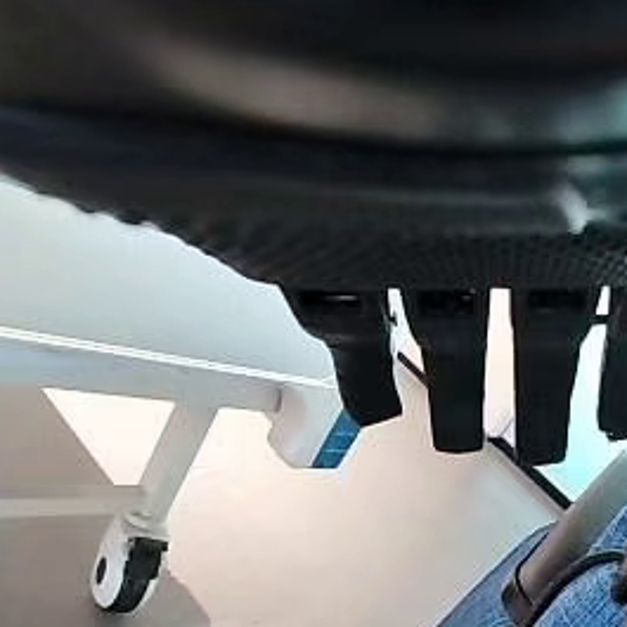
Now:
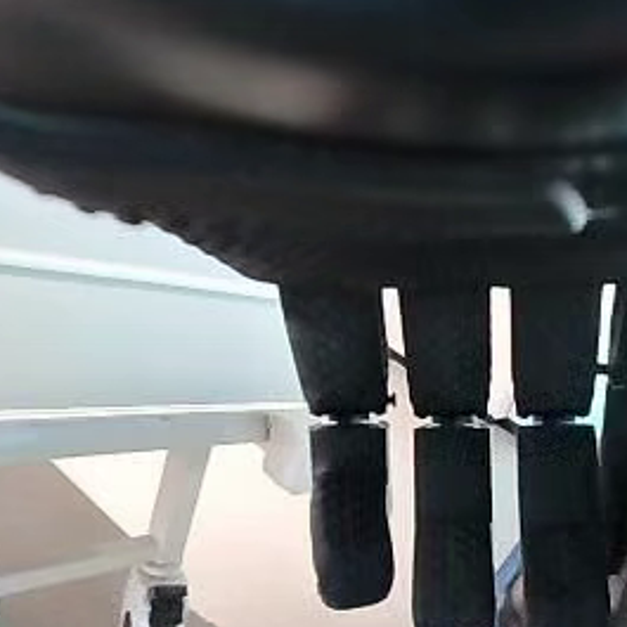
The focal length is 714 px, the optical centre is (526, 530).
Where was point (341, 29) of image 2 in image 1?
on the gripper
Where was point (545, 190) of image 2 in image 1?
on the gripper
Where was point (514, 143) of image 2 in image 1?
on the gripper
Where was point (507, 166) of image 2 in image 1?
on the gripper
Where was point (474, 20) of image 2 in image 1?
on the gripper
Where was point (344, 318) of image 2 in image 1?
on the gripper
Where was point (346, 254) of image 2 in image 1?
on the gripper
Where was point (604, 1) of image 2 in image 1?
on the gripper
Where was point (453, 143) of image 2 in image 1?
on the gripper
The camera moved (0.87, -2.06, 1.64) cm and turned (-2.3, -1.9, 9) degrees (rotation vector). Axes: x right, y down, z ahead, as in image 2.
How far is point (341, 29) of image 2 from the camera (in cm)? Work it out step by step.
Same point in image 1: it moves with the camera, so can't triangulate
Estimated depth ~ 4.6 cm
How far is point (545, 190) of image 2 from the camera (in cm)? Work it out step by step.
Same point in image 1: it moves with the camera, so can't triangulate
Estimated depth ~ 6.0 cm
